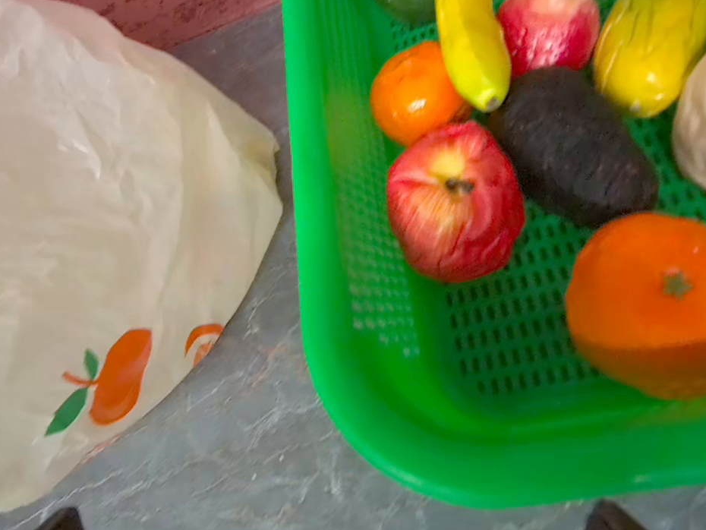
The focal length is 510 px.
**Viewing this image upside down (turned, not mirrored), which side of the apple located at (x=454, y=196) is the orange located at (x=666, y=301) on, right or left?**
left

**After rotating the image 360 degrees, does the orange located at (x=666, y=301) appear to the left of the apple?**
no

